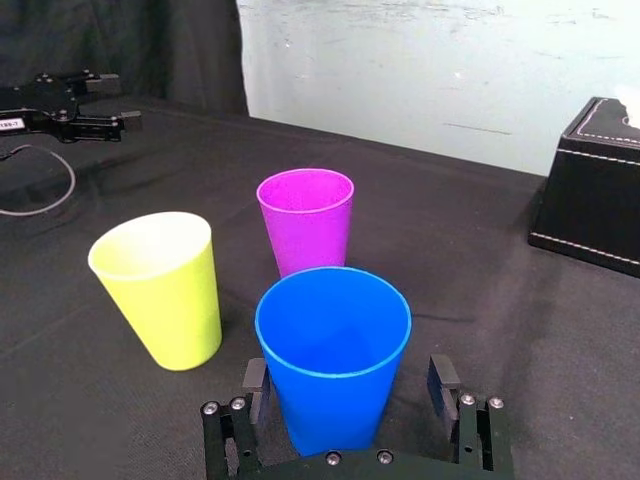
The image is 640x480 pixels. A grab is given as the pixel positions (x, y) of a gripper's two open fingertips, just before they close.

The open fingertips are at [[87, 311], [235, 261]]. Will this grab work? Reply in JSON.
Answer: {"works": true}

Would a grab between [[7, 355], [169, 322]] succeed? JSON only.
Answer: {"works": false, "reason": "finger_hits_object"}

